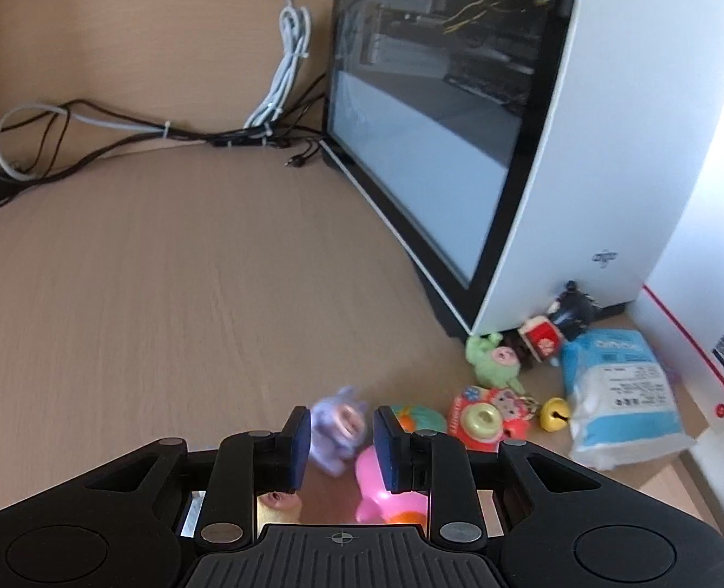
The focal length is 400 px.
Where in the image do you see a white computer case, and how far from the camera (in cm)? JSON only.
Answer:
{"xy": [582, 176], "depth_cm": 19.5}

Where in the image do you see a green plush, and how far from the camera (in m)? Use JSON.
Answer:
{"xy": [493, 364], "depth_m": 0.232}

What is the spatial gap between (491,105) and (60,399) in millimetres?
315

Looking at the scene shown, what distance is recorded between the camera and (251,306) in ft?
0.939

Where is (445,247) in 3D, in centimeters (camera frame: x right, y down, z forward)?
(5.7, -3.2, 27.0)

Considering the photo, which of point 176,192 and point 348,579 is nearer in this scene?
point 348,579

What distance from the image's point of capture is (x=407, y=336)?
28.2 cm

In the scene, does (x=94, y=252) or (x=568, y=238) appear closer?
(x=568, y=238)

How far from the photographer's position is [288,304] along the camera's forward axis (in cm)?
29.4

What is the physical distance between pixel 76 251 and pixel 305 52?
0.377 m

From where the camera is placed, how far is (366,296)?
0.310 meters

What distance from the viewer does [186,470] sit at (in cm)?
8.2

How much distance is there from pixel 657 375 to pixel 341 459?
8.10 inches

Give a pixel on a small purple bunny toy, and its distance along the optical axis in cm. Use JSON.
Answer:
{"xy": [336, 434], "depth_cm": 19.0}

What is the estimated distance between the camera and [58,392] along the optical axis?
20.0 centimetres

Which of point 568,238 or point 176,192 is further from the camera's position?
point 176,192

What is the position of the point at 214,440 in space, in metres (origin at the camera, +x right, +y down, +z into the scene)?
(-0.081, 0.080, 0.201)

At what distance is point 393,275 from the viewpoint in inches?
13.07

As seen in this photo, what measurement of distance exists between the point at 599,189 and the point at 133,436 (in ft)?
1.020

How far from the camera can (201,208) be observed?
0.387m
